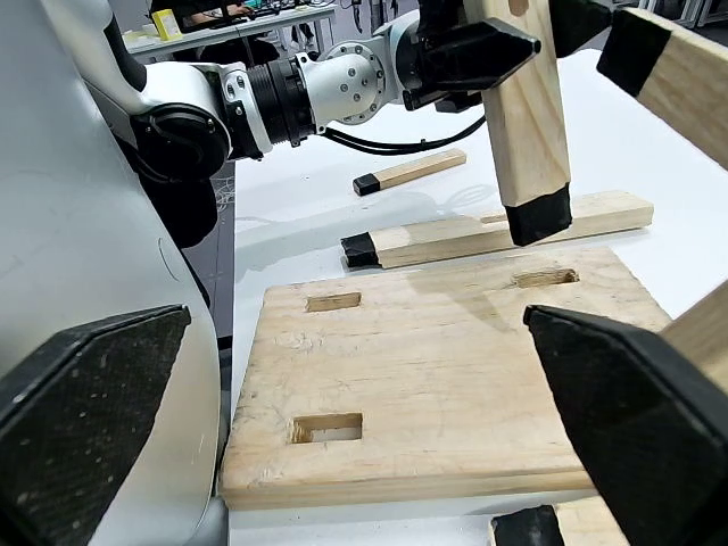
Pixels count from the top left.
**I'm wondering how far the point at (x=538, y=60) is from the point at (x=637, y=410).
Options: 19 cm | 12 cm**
19 cm

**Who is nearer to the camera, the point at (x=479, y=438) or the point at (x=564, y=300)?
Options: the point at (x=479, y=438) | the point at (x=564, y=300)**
the point at (x=479, y=438)

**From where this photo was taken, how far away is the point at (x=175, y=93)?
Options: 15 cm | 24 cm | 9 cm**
24 cm

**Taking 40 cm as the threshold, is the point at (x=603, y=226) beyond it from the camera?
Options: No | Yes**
No

